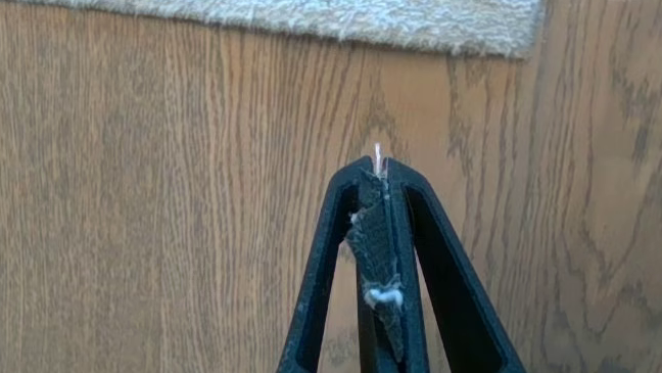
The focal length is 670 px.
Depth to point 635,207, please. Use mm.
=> The camera is 471 millimeters from point 635,207.
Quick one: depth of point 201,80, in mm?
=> 441 millimeters, roughly.
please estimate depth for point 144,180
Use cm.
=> Depth: 46.7 centimeters.
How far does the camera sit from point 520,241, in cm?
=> Around 48.2 centimeters.
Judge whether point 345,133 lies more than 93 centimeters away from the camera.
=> no
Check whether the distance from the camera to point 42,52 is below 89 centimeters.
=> yes
